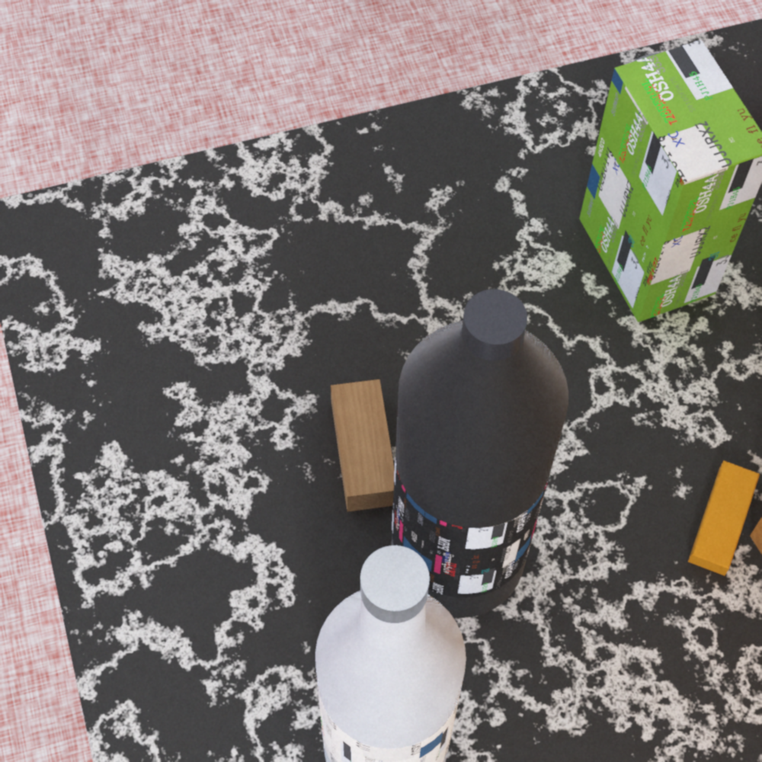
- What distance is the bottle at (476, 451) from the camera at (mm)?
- around 730 mm
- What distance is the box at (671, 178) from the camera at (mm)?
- around 909 mm
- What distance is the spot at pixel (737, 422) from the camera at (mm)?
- around 1010 mm
